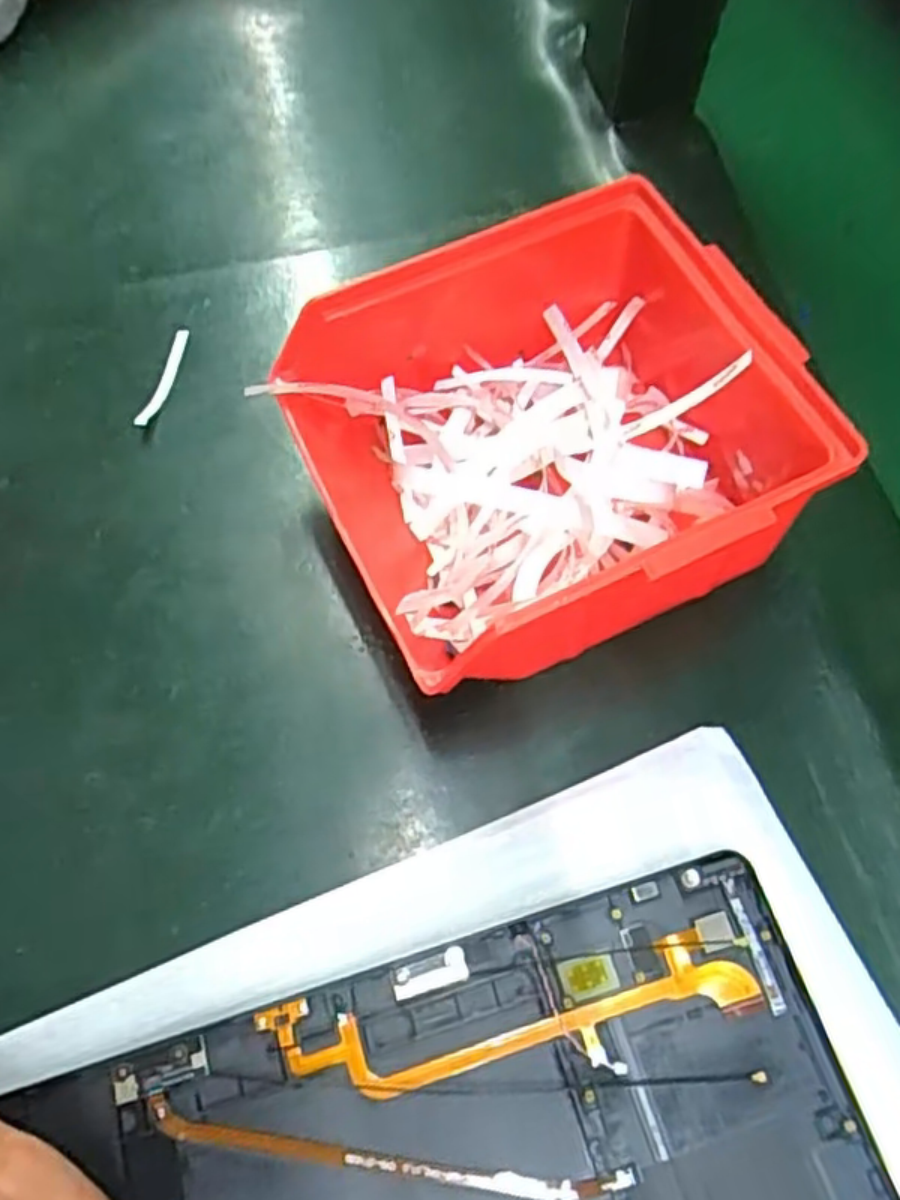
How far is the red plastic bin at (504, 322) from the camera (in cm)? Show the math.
Edges: (342, 544), (791, 329)
True size ≈ 15.5 cm
Size in pixels = √((791 − 342)² + (544 − 329)²) = 498 px
Focal length ≈ 860 px
Distance = focal length × true size ÷ size in pixels = 860 × 15.5 ÷ 498 = 26.8 cm
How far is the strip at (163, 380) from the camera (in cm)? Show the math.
Edges: (189, 330), (140, 429)
True size ≈ 4.1 cm
Size in pixels = √((189 − 140)² + (429 − 330)²) = 110 px
Distance = focal length × true size ÷ size in pixels = 860 × 4.1 ÷ 110 = 32.1 cm
